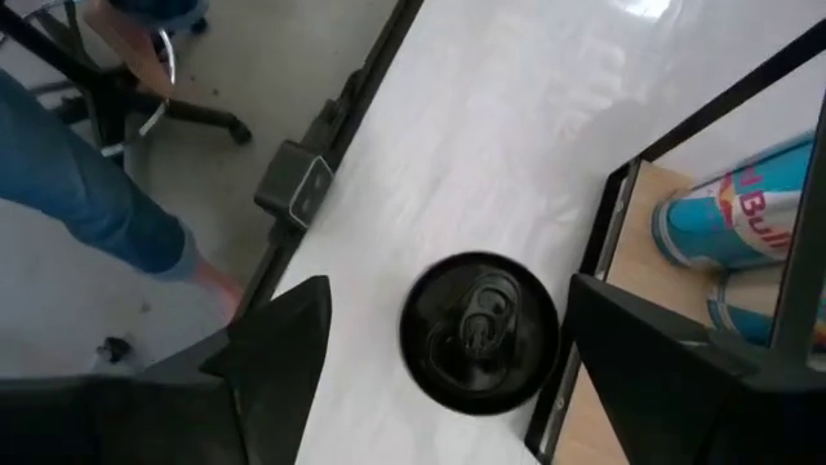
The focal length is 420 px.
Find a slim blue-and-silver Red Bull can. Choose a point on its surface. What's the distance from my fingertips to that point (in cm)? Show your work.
Where the fingertips would meet: at (453, 304), depth ≈ 10.9 cm
Slim blue-and-silver Red Bull can: at (720, 226), depth ≈ 20.0 cm
Forward = object depth - fingertip depth = 20.0 - 10.9 = 9.1 cm
Right of the fingertips ≈ 13.8 cm
Down from the fingertips ≈ -2.1 cm
Distance = sqrt(forward^2 + right^2 + down^2) = sqrt(9.1^2 + 13.8^2 + (-2.1)^2) = 16.7 cm
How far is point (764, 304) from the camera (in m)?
0.210
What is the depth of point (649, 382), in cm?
7.6
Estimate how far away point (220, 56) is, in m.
1.228
